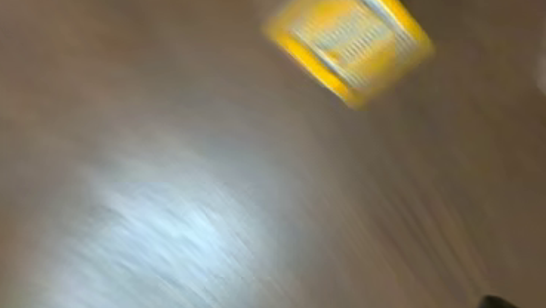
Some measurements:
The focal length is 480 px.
range to the surface at x=392, y=85 = 188 mm
the surface at x=329, y=191 depth value = 217 mm
the surface at x=250, y=202 depth estimate = 216 mm
the surface at x=215, y=131 camera depth = 192 mm
the surface at x=105, y=128 camera depth = 186 mm
camera range to the surface at x=91, y=245 = 225 mm
